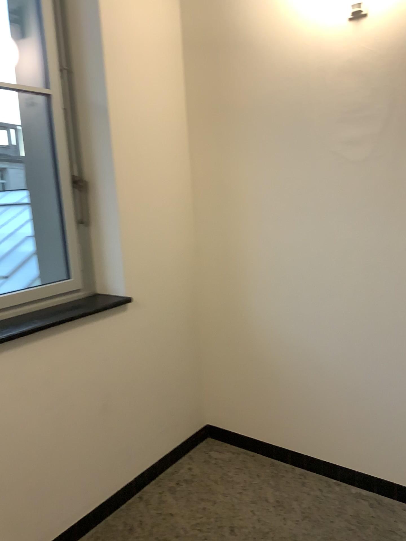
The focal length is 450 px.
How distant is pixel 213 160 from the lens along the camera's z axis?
2.62 meters

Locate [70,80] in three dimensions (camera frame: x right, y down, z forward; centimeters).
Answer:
(-68, -95, 231)

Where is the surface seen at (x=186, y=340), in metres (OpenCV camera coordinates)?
(-0.10, 0.48, 2.83)

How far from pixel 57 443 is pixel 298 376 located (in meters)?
1.30

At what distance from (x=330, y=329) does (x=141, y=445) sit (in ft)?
4.04

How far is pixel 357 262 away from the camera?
222cm

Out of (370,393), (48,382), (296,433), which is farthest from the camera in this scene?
(296,433)

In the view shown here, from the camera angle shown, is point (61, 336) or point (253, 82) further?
point (253, 82)

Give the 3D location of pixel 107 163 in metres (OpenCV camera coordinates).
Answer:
(-0.47, -0.51, 2.25)

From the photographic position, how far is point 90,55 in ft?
7.21

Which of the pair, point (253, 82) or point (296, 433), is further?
point (296, 433)

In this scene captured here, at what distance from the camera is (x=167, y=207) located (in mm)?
2613

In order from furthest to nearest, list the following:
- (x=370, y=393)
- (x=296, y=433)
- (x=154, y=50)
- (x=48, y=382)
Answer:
1. (x=296, y=433)
2. (x=154, y=50)
3. (x=370, y=393)
4. (x=48, y=382)

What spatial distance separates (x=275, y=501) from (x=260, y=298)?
42.0 inches

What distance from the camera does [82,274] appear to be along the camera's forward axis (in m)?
2.40

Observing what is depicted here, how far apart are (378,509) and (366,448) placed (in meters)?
0.28

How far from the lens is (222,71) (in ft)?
8.18

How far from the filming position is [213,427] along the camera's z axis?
2967mm

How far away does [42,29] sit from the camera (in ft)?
7.16

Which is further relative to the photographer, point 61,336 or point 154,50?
point 154,50

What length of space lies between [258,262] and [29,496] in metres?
1.60

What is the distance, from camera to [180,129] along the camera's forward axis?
2676 mm

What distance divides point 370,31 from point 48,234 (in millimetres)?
1882
